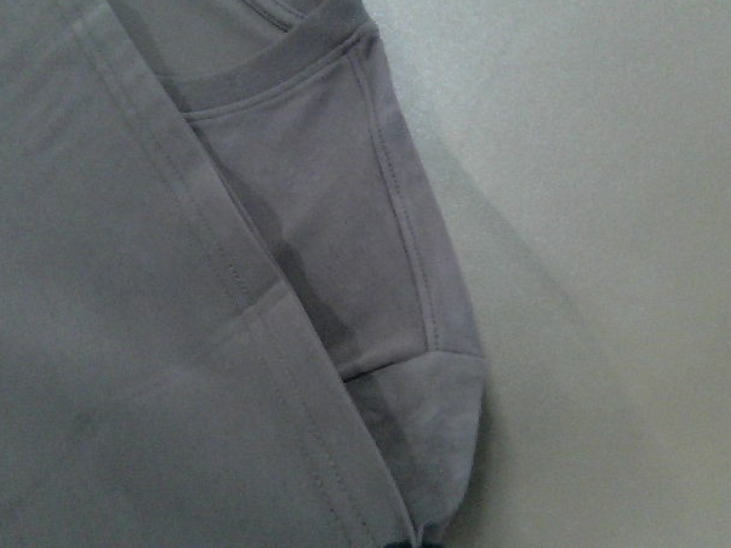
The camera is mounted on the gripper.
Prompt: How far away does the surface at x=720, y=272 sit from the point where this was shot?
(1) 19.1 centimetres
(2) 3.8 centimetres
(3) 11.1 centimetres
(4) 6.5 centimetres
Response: 1

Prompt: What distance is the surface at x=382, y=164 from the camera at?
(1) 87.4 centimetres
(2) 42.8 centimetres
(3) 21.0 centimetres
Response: 3

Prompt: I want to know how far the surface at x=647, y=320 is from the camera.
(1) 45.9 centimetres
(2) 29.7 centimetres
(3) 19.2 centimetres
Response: 3

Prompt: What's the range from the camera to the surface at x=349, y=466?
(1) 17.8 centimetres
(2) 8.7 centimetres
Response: 1

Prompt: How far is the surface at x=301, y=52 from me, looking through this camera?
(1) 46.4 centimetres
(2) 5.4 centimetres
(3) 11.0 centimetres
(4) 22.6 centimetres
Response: 4

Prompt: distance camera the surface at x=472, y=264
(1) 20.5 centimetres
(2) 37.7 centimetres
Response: 1

